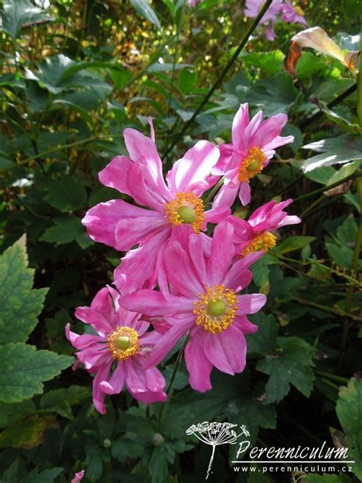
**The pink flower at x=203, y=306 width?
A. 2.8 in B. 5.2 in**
A

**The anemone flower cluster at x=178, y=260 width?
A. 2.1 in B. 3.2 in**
B

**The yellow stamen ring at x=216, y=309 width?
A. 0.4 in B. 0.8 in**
B

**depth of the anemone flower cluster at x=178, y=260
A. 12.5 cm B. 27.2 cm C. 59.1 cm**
B

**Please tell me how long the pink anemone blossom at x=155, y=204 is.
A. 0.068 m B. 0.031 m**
A

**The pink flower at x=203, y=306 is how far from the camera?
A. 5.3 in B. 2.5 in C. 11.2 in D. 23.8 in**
C

